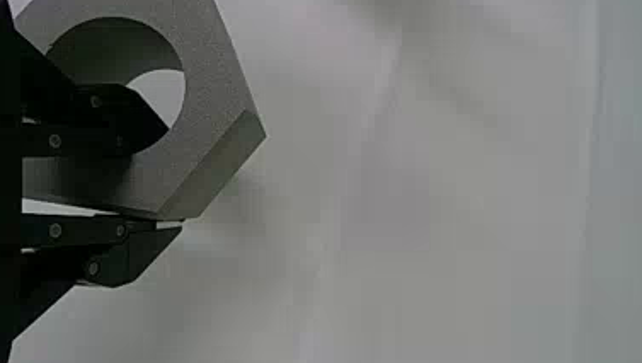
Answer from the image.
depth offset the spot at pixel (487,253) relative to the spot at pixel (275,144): 0.055 meters
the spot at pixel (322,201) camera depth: 0.294 meters
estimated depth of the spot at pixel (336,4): 0.345 meters
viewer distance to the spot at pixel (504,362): 0.326 meters
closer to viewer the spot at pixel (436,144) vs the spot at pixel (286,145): the spot at pixel (286,145)
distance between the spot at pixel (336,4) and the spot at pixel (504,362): 0.365 meters
